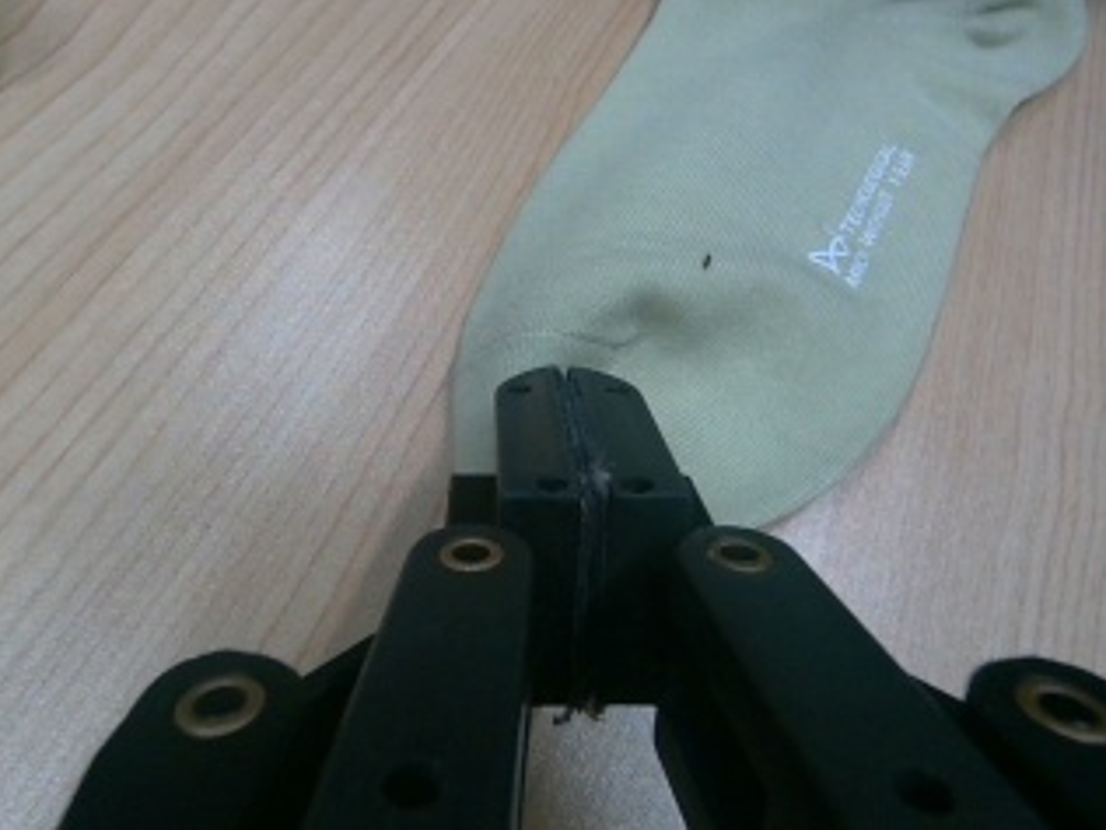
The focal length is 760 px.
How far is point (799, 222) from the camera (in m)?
0.138
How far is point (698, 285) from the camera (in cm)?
11.8
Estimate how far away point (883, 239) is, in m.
0.139
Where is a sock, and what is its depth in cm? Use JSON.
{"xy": [722, 260], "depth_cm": 12.2}
